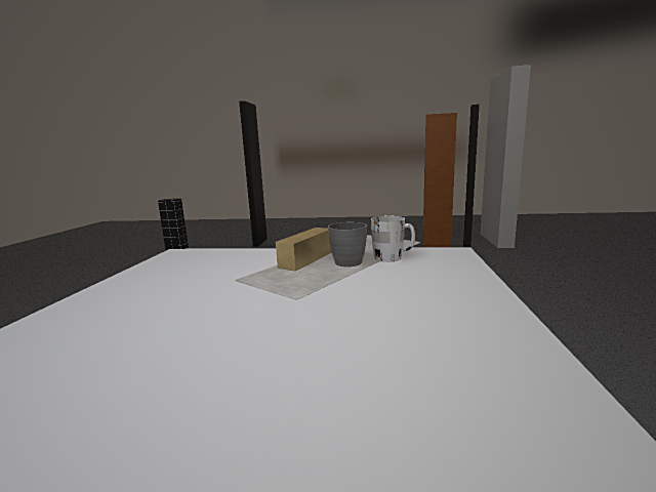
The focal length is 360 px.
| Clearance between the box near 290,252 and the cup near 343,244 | 3.9 cm |
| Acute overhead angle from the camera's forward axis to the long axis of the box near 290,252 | 31 degrees |
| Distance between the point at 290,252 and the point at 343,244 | 13.1 cm |
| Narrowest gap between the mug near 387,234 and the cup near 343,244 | 1.7 cm |
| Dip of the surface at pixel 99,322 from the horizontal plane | 0 degrees |
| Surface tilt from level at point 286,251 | 90 degrees |
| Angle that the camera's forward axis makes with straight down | 76 degrees |
